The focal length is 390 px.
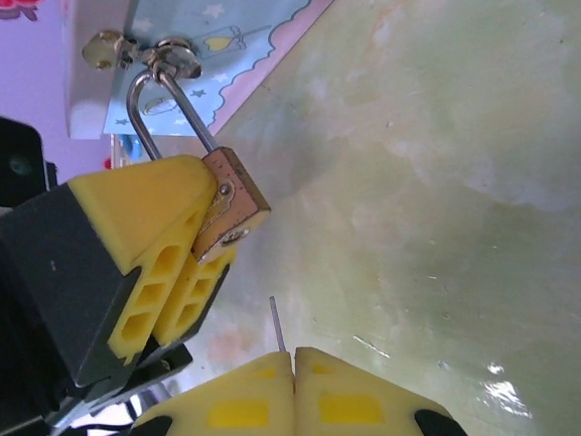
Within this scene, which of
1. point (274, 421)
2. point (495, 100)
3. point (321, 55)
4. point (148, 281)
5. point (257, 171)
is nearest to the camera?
point (274, 421)

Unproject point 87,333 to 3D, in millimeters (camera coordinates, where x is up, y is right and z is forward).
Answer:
(-31, -55, 104)

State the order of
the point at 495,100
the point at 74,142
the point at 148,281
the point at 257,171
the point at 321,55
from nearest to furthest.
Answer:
the point at 495,100 → the point at 148,281 → the point at 321,55 → the point at 257,171 → the point at 74,142

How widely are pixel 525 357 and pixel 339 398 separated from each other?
0.042 metres

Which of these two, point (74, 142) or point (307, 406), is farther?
point (74, 142)

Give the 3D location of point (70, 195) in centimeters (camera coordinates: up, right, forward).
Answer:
(0.6, -6.3, 11.0)

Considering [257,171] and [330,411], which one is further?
[257,171]

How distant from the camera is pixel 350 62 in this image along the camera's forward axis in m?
0.122

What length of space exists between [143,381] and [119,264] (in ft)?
0.229

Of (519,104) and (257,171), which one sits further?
(257,171)

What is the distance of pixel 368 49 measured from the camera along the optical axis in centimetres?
11.5

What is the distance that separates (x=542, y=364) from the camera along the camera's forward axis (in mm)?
80

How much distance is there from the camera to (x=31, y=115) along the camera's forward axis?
0.645 metres

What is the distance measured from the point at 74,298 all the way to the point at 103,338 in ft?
0.045

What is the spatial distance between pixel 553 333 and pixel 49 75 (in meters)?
0.793

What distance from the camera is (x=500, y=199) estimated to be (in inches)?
3.33

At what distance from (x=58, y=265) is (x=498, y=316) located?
4.50 inches

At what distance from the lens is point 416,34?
100mm

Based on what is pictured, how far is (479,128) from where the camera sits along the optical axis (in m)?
0.087

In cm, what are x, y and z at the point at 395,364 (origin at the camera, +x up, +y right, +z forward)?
(-4.3, 3.1, 11.6)

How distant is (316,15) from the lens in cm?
13.2

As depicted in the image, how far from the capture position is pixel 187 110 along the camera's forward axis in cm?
13.3

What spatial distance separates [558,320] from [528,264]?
0.47 inches
